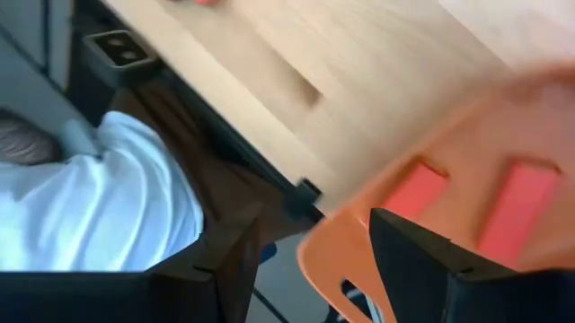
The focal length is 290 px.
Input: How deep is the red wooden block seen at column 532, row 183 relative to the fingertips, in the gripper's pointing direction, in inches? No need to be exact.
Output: 3 in
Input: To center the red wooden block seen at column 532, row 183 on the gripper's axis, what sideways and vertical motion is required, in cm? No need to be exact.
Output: right 14 cm and down 2 cm
